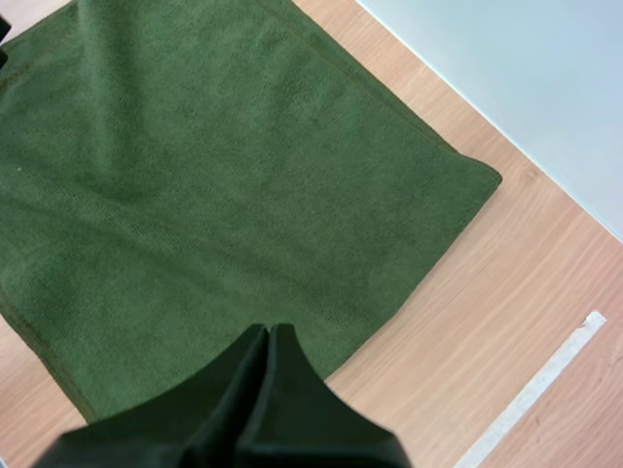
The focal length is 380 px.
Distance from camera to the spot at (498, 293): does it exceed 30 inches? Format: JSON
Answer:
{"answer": false}
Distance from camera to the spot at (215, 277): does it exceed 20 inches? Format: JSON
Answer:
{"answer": false}
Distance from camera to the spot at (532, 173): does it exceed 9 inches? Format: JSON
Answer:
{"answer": true}
